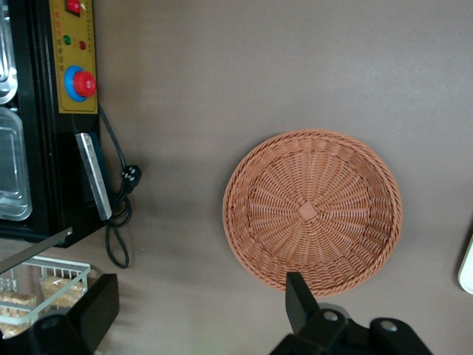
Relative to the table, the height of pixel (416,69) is 0 mm.
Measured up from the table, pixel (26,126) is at 144 mm.
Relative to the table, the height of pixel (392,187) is 53 mm.
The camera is 521 mm above the table.
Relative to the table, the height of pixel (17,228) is 143 mm.
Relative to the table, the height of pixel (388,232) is 47 mm.
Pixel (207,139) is 0 mm above the table.
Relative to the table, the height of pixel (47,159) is 136 mm.
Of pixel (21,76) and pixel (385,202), pixel (385,202) is lower.
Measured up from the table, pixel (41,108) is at 135 mm.
